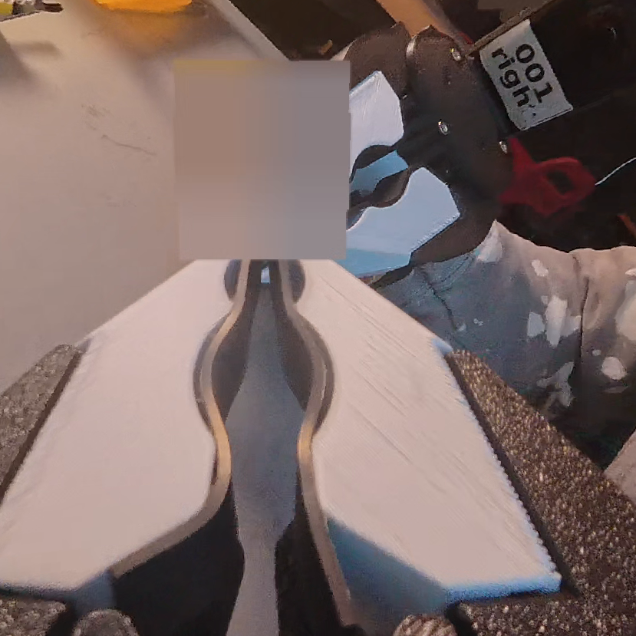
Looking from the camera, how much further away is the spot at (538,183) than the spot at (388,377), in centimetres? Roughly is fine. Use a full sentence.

Subtracting the depth of the spot at (388,377) from that of the spot at (538,183) gives 105cm.

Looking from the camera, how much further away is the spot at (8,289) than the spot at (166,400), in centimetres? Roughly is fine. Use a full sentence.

Subtracting the depth of the spot at (166,400) from that of the spot at (8,289) gives 12cm.

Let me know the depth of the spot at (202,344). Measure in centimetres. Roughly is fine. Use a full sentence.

The z-distance from the camera to the spot at (202,344) is 10cm.

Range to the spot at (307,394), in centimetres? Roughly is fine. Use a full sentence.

Judging by eye, the spot at (307,394) is 10cm from the camera.

